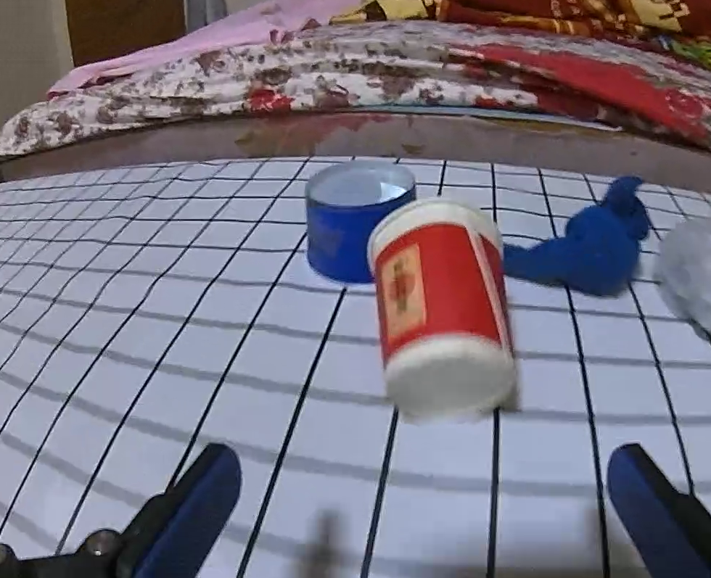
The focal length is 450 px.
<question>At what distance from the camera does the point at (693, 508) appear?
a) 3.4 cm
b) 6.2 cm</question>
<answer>b)</answer>
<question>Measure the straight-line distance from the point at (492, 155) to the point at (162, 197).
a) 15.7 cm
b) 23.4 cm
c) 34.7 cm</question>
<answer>c)</answer>
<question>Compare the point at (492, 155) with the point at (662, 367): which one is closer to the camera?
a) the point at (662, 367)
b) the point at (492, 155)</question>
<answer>a)</answer>
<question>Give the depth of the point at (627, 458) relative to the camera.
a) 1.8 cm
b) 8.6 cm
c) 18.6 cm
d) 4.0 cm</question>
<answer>b)</answer>
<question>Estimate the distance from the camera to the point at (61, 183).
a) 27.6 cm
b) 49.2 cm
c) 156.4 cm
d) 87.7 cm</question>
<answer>b)</answer>
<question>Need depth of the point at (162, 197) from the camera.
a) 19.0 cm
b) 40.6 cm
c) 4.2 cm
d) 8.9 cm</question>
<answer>b)</answer>
